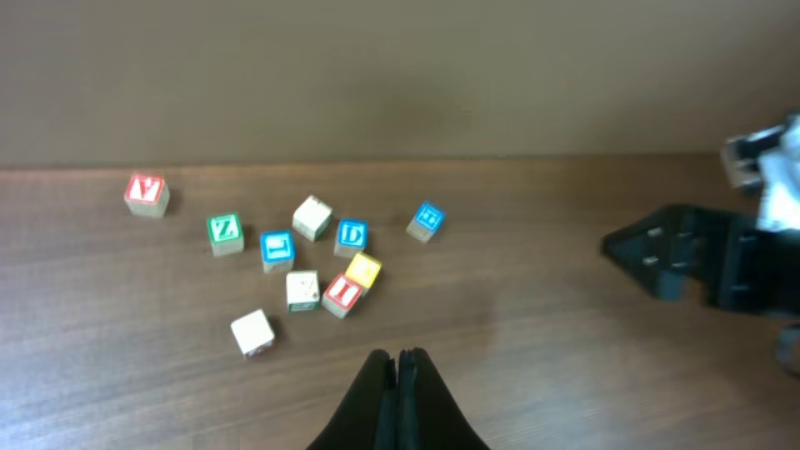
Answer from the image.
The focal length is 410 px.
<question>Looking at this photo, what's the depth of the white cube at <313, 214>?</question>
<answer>0.443m</answer>
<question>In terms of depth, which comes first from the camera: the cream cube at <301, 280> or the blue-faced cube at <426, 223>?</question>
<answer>the cream cube</answer>
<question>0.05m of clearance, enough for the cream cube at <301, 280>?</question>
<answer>yes</answer>
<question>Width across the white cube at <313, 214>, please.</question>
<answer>0.035m</answer>
